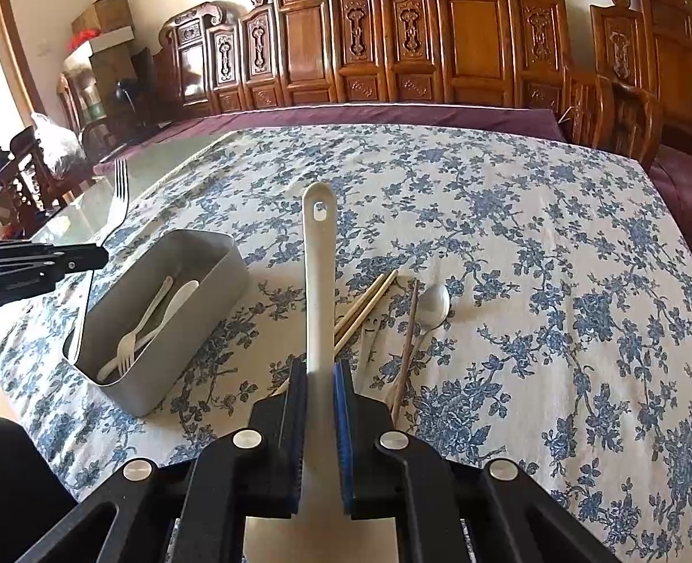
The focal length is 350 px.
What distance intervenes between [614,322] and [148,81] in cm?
240.7

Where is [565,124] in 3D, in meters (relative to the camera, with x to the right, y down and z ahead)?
(0.713, -0.500, 0.894)

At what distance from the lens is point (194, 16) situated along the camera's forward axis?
1.34 meters

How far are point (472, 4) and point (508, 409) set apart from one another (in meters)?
1.34

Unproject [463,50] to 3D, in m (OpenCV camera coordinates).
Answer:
(0.444, -0.837, 1.037)

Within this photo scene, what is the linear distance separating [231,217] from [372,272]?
0.25 m

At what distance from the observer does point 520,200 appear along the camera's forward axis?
0.44m

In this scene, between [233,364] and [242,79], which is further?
[242,79]

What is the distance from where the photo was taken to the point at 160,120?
1.76 meters

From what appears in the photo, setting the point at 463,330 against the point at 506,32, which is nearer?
the point at 463,330

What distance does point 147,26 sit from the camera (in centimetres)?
148.3

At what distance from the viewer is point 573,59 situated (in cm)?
87.2

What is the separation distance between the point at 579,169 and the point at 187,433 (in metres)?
0.67

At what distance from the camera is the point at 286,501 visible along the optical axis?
6.4cm

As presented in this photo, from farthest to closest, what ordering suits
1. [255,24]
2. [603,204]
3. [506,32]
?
[255,24] > [506,32] > [603,204]

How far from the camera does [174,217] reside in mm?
540

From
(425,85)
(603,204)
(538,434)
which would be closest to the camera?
(538,434)

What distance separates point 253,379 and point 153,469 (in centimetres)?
23.5

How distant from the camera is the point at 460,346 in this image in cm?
28.6

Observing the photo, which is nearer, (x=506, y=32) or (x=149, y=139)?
(x=506, y=32)

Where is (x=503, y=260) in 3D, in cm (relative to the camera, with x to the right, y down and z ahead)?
(17.1, -2.3, 35.5)

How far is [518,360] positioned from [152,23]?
238.4cm

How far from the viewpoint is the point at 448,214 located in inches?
16.84
